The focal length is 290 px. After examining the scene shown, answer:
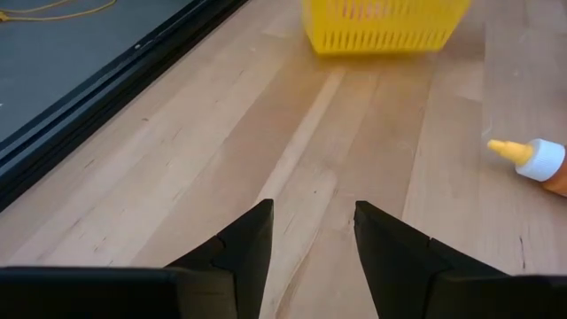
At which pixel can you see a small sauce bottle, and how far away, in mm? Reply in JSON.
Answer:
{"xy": [536, 161], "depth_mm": 191}

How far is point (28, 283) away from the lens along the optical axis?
0.036 metres

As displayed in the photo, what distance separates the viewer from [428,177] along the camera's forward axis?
0.209 m

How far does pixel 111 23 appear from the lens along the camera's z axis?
1.873m

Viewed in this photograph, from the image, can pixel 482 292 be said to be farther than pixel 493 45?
No

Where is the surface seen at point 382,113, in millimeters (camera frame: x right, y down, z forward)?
(84, -42, 249)

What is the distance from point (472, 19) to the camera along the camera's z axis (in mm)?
354

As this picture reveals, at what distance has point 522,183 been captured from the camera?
0.681ft

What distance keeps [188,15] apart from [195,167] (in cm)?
19.4

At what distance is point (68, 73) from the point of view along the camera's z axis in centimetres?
155.6

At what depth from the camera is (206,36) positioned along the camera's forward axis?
316 mm

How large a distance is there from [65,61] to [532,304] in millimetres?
2121

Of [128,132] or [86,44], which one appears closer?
[128,132]

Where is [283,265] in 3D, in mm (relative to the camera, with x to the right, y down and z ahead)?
(-2, 61, 169)

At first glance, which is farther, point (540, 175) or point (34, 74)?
point (34, 74)

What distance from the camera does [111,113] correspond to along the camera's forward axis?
23.7 centimetres

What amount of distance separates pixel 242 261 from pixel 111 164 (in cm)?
19.1

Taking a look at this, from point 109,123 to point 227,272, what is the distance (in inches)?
8.98
